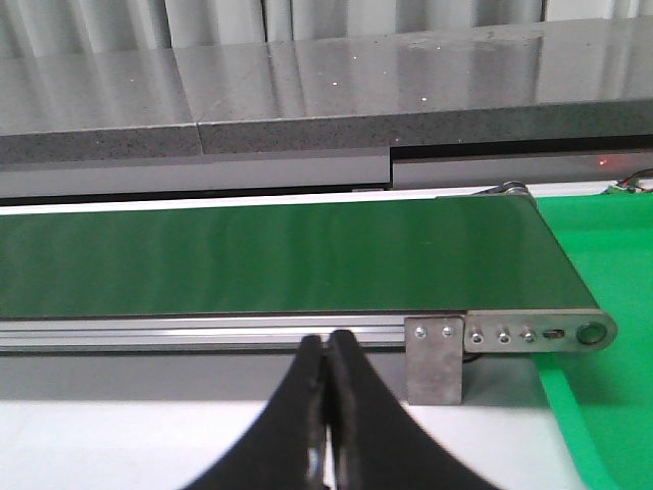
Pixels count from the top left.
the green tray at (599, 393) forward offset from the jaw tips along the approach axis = 0.17 m.
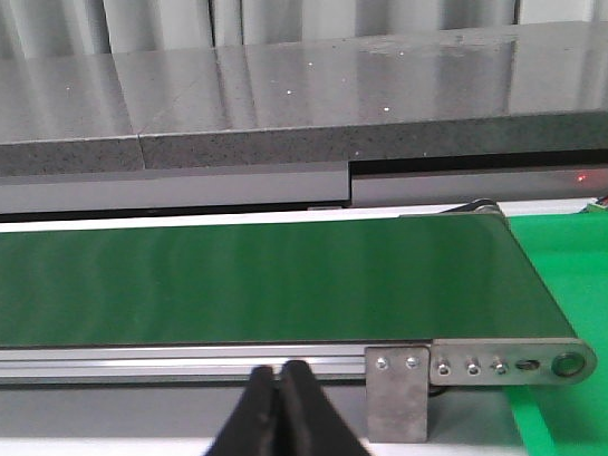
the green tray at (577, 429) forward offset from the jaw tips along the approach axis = 0.17 m.
